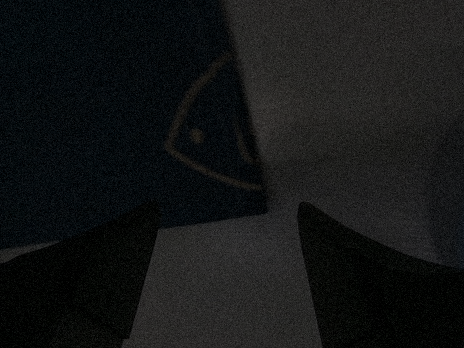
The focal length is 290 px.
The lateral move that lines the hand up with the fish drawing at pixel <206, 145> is 18 mm left.
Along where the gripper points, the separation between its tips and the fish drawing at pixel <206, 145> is 70 mm.
